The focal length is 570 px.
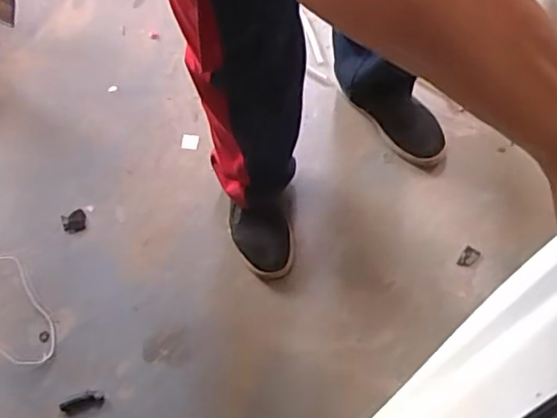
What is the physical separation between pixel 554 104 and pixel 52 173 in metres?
0.97

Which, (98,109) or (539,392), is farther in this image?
(98,109)

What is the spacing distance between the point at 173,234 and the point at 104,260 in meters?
0.13

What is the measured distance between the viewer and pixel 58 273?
1038 millimetres

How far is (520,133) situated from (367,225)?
2.473ft

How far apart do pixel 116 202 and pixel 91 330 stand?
236 mm

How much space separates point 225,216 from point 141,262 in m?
0.17

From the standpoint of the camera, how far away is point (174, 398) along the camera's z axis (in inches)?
36.78

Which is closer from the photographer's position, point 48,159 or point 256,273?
point 256,273

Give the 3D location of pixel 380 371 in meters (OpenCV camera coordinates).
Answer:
(0.165, 0.263, 0.931)

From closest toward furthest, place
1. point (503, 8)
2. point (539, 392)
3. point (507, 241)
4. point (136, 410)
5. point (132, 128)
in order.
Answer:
point (503, 8) < point (539, 392) < point (136, 410) < point (507, 241) < point (132, 128)

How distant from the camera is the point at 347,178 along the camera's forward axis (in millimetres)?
1116

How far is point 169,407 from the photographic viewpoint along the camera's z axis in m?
0.93

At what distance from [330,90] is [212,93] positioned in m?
0.51

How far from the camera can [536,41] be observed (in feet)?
1.01

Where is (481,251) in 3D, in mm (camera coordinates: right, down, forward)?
(357, 74, 1007)

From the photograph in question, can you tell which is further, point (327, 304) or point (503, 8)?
point (327, 304)

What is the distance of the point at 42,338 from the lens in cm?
97.4

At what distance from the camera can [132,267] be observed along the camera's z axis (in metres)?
1.02

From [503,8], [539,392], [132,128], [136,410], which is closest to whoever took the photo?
[503,8]

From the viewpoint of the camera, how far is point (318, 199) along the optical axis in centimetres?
109.8

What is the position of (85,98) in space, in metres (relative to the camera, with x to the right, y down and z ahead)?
(-0.394, -0.226, 1.171)

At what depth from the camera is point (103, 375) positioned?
0.94m
